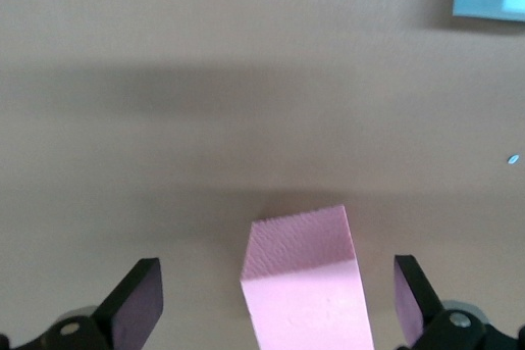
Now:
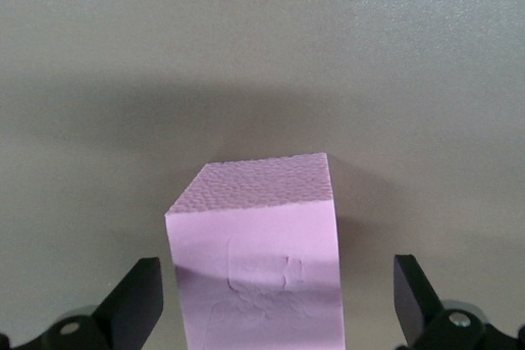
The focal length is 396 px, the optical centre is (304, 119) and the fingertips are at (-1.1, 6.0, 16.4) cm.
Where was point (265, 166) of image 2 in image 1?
[300, 224]
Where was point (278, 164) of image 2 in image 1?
[310, 220]
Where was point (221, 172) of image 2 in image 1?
[268, 233]
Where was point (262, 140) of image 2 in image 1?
[293, 198]
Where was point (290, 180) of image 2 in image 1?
[322, 238]
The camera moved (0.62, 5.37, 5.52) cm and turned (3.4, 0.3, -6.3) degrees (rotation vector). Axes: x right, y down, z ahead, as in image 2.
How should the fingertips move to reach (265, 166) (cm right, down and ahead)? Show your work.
In image 1: (300, 224)
Lens distortion: small
Corrected for the turn = (300, 224) rotated by (-3.4, -0.3, 6.3) degrees = (285, 248)
Disparity in y = 248 − 166 = 82 px
Pixels from centre = 248 − 119 = 129 px
Depth = (focal length × move down − pixels from centre × move ahead) / disparity = (396 × 5.37 − 129 × 5.52) / 82 = (2126.52 − 712.08) / 82 = 1414.44 / 82 = 17.2 cm
Right of the camera = (x − centre x) × depth / focal length = (265 − 304) × 17.2 / 396 = -1.7 cm
Down from the camera = (y − centre y) × depth / focal length = (166 − 119) × 17.2 / 396 = 2.0 cm
From the fingertips = (right, down, depth) − fingertips = (-1.7, 2.0, 17.2) − (-1.1, 6.0, 16.4) = (-0.6, -4.0, 0.8) cm
Between the fingers? no
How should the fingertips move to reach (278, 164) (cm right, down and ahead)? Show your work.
In image 1: (310, 220)
Lens distortion: small
Corrected for the turn = (310, 220) rotated by (-3.4, -0.3, 6.3) degrees = (295, 245)
Disparity in y = 245 − 164 = 81 px
Pixels from centre = 245 − 119 = 126 px
Depth = (focal length × move down − pixels from centre × move ahead) / disparity = (396 × 5.37 − 126 × 5.52) / 81 = (2126.52 − 695.52) / 81 = 1431 / 81 = 17.7 cm
Right of the camera = (x − centre x) × depth / focal length = (278 − 304) × 17.7 / 396 = -1.2 cm
Down from the camera = (y − centre y) × depth / focal length = (164 − 119) × 17.7 / 396 = 2.0 cm
From the fingertips = (right, down, depth) − fingertips = (-1.2, 2.0, 17.7) − (-1.1, 6.0, 16.4) = (-0.1, -4.0, 1.3) cm
Between the fingers? no
